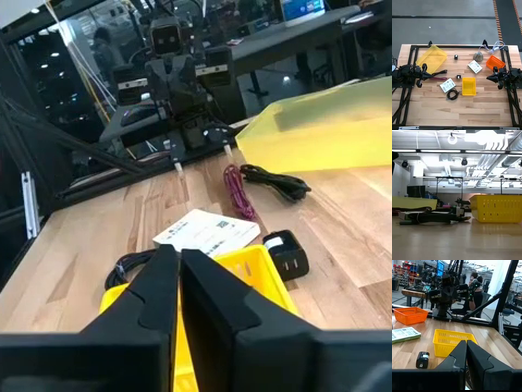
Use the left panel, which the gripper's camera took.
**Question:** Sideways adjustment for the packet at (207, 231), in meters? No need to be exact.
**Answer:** That's 0.07 m right.

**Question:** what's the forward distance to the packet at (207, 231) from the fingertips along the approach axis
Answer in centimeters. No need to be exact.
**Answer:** Something like 33 cm.

